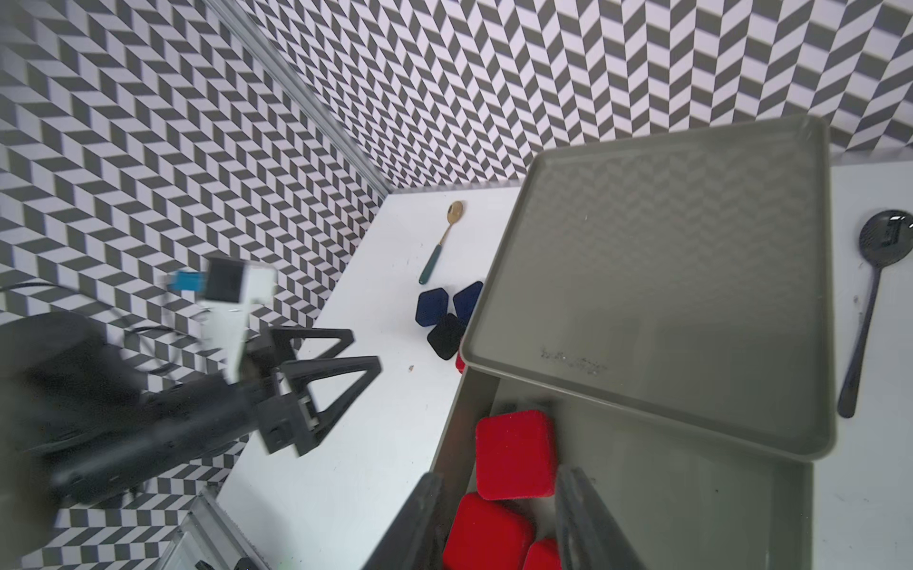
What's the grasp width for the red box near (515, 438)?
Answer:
5.7cm
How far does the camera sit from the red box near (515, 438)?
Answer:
22.7cm
